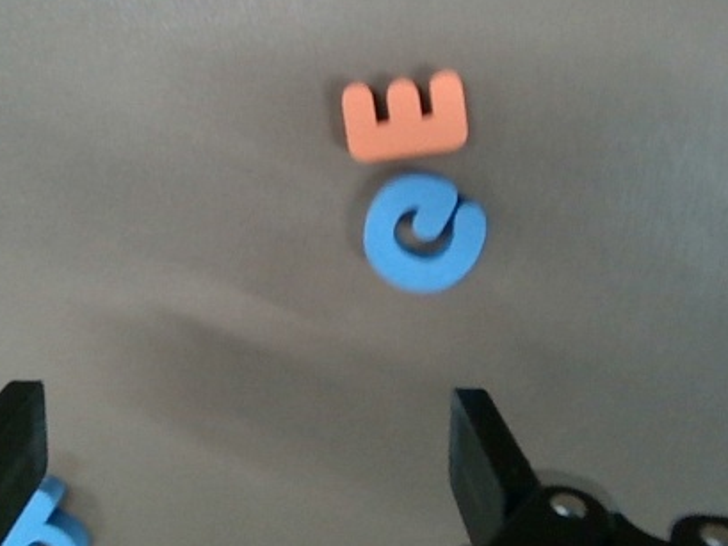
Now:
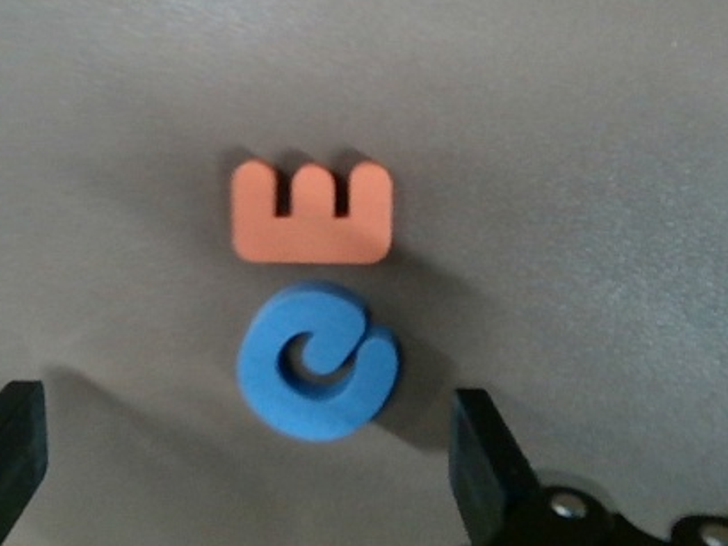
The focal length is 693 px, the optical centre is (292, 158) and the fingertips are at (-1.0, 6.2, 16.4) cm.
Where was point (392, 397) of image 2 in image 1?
[484, 253]
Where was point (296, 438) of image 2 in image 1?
[414, 292]
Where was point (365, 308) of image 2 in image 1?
[455, 185]
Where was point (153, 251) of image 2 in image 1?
[285, 163]
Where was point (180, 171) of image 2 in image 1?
[295, 100]
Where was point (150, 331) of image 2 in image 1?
[291, 224]
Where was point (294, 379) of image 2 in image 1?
[408, 246]
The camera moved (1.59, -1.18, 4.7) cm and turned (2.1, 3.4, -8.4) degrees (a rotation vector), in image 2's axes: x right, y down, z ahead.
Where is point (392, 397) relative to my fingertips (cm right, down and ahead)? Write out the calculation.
Same point in image 1: (484, 253)
Lens distortion: small
Without the rotation = (484, 253) rotated by (-2.1, -3.4, 8.4) degrees = (424, 301)
Shift in y = 301 - 397 = -96 px
Pixels from centre = 301 - 158 = 143 px
Depth = (focal length · move down - pixels from centre · move ahead) / shift = (693 · (-1.18) - 143 · 4.7) / (-96) = (-817.74 - 672.1) / (-96) = -1489.84 / (-96) = 15.5 cm
Right of the camera = (x - centre x) · depth / focal length = (392 - 292) · 15.5 / 693 = 2.2 cm
Down from the camera = (y - centre y) · depth / focal length = (397 - 158) · 15.5 / 693 = 5.3 cm
From the fingertips = (right, down, depth) - fingertips = (2.2, 5.3, 15.5) - (-1.0, 6.2, 16.4) = (3.2, -0.9, -0.9) cm
Between the fingers? maybe
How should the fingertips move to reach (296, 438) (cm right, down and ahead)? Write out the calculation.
Same point in image 1: (414, 292)
Lens distortion: small
Without the rotation = (414, 292) rotated by (-2.1, -3.4, 8.4) degrees = (350, 331)
Shift in y = 331 - 438 = -107 px
Pixels from centre = 331 - 158 = 173 px
Depth = (focal length · move down - pixels from centre · move ahead) / shift = (693 · (-1.18) - 173 · 4.7) / (-107) = (-817.74 - 813.1) / (-107) = -1630.84 / (-107) = 15.2 cm
Right of the camera = (x - centre x) · depth / focal length = (296 - 292) · 15.2 / 693 = 0.1 cm
Down from the camera = (y - centre y) · depth / focal length = (438 - 158) · 15.2 / 693 = 6.1 cm
From the fingertips = (right, down, depth) - fingertips = (0.1, 6.1, 15.2) - (-1.0, 6.2, 16.4) = (1.1, -0.1, -1.2) cm
Between the fingers? yes
